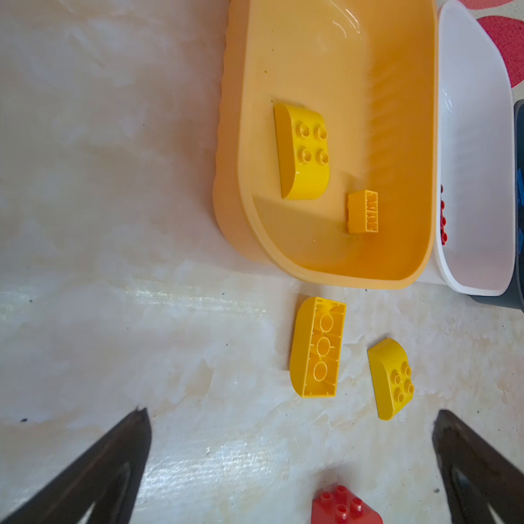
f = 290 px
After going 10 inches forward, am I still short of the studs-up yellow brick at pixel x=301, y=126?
Nope

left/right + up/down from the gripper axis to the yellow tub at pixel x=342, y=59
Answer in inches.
Right: 1.9 inches, up: 4.6 inches

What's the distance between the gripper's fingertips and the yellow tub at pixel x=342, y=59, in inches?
10.8 inches

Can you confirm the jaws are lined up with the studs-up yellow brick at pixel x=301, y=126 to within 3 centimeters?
Nope

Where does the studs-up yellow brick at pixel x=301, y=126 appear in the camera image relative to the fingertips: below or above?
Above

